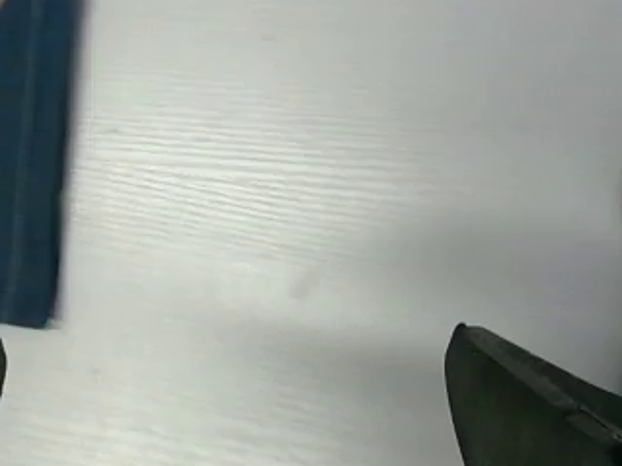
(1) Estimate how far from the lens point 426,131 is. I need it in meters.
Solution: 0.286 m
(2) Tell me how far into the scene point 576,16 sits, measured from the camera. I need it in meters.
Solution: 0.282 m
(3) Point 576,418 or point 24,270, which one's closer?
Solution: point 576,418
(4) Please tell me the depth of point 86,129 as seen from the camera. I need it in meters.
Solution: 0.297 m
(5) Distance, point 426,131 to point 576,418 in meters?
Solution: 0.197 m
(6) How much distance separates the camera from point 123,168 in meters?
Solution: 0.296 m
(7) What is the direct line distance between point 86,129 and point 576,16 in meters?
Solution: 0.185 m
